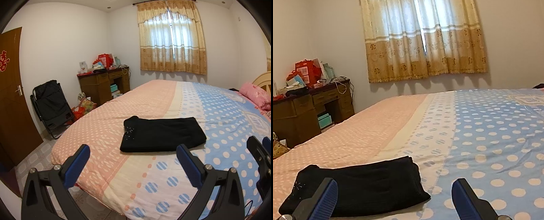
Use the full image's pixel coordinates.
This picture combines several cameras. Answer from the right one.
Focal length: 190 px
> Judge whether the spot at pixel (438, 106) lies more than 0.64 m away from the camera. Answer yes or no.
Yes.
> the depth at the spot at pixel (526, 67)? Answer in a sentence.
The spot at pixel (526, 67) sits about 2.01 m away.
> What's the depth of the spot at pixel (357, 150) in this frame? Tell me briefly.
0.62 m, roughly.
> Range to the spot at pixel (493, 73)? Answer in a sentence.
The depth is 2.16 m.
